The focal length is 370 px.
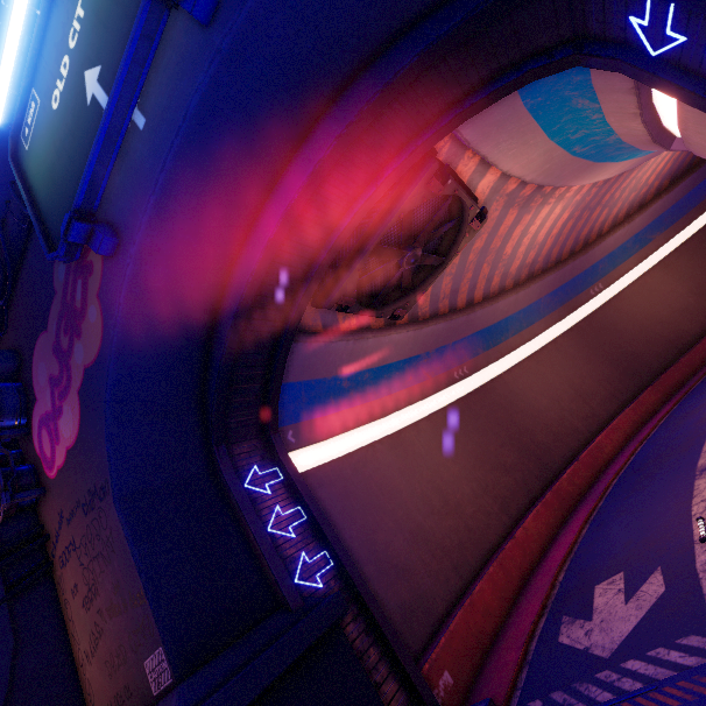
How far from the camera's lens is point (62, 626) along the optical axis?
987 cm

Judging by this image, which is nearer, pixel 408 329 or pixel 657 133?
pixel 657 133

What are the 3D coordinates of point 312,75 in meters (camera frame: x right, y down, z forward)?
(-0.81, -5.57, 7.40)

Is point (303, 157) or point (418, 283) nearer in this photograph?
point (303, 157)

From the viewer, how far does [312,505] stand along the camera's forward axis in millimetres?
11446

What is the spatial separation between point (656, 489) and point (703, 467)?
5.73ft

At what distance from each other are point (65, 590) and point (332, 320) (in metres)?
11.2

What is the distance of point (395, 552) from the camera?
13.0 meters

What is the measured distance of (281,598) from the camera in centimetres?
898

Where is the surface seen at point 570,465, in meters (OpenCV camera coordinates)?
(11.98, 6.20, 20.61)

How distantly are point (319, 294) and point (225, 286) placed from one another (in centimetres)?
304

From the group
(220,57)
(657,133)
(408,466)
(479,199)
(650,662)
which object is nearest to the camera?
(220,57)

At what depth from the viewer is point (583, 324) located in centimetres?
2866

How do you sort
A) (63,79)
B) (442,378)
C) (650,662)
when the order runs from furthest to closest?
(442,378) → (63,79) → (650,662)

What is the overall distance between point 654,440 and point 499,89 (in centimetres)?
1964

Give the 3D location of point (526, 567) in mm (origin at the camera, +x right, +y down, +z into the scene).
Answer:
(6847, 8505, 14847)

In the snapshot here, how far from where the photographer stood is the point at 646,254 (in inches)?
1227

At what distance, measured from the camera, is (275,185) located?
916 centimetres

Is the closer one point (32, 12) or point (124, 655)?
point (124, 655)

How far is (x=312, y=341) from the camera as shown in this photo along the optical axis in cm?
1370

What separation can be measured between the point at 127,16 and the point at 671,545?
55.9ft

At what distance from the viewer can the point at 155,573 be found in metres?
7.91

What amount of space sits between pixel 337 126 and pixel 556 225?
20.0 m
